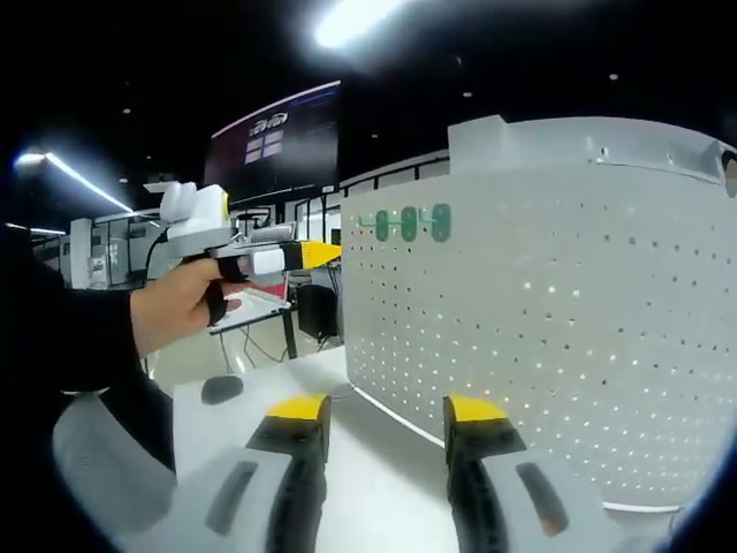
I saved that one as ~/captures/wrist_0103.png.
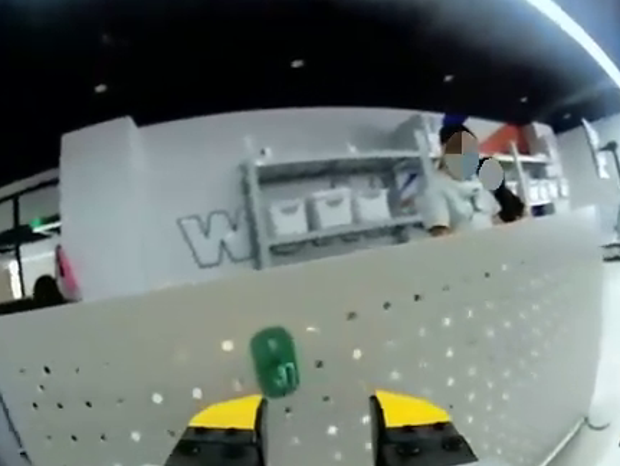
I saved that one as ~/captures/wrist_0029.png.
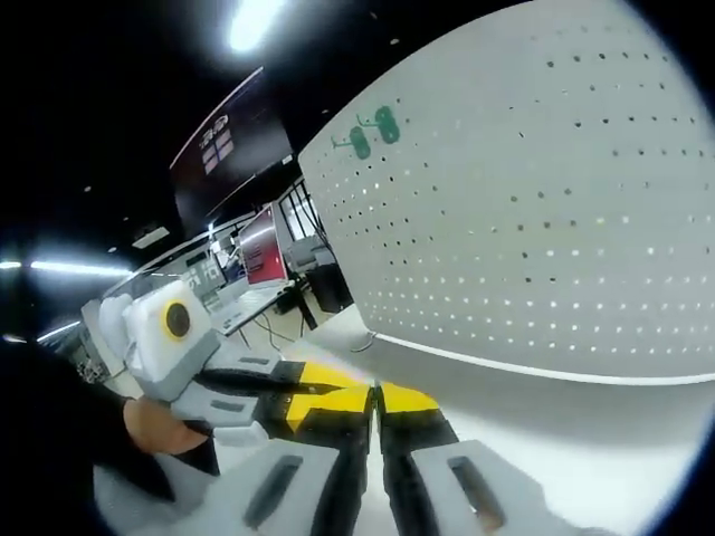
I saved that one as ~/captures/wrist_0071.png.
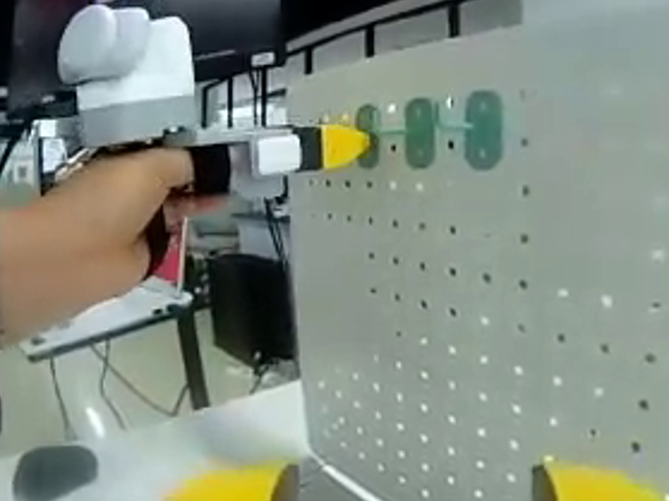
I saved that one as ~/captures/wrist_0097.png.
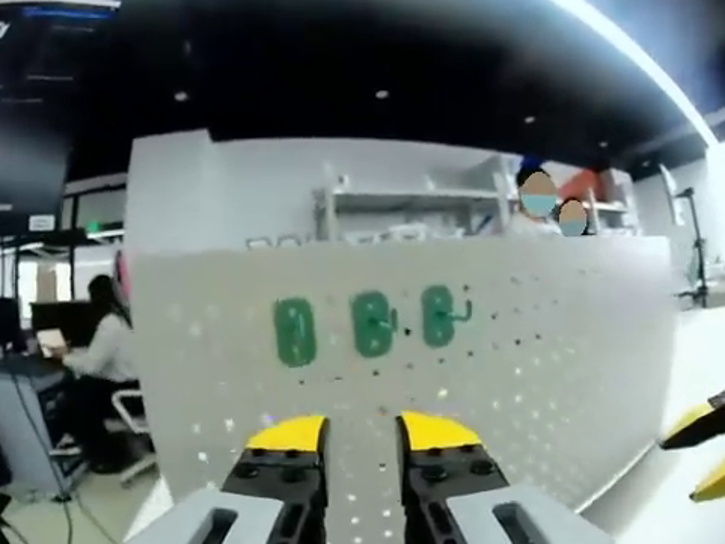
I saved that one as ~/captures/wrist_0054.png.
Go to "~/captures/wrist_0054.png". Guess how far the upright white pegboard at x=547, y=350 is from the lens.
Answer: That's 25.6 cm.
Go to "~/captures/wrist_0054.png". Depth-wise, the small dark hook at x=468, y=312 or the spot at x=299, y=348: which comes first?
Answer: The spot at x=299, y=348.
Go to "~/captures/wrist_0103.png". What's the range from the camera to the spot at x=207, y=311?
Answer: Its depth is about 20.7 cm.
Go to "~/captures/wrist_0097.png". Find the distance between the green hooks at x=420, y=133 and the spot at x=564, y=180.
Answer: Approximately 10.6 cm.
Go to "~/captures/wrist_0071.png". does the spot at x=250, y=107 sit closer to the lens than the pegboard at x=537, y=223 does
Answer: Nope.
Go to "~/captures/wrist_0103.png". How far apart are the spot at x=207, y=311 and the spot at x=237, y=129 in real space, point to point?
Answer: 77.8 cm
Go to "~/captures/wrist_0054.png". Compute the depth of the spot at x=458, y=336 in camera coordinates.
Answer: Looks like 23.2 cm.
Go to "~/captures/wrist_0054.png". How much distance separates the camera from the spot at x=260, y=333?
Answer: 19.6 cm.
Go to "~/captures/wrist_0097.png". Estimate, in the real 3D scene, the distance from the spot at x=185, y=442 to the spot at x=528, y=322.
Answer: I get 43.1 cm.
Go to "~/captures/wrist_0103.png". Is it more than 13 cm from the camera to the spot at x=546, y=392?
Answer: Yep.
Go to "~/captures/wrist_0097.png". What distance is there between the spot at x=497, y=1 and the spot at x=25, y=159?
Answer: roughly 518.1 cm
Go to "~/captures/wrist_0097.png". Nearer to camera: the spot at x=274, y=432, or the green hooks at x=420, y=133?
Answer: The green hooks at x=420, y=133, I think.
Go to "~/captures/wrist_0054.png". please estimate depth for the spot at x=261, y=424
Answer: I'd say 19.1 cm.
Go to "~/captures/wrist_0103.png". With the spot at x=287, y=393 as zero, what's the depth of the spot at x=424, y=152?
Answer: The spot at x=424, y=152 is farther by 301.9 cm.
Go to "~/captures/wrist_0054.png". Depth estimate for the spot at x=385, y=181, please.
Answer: Looks like 286.5 cm.
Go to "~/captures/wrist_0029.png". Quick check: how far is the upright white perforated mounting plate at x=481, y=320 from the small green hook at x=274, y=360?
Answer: Roughly 17.0 cm.
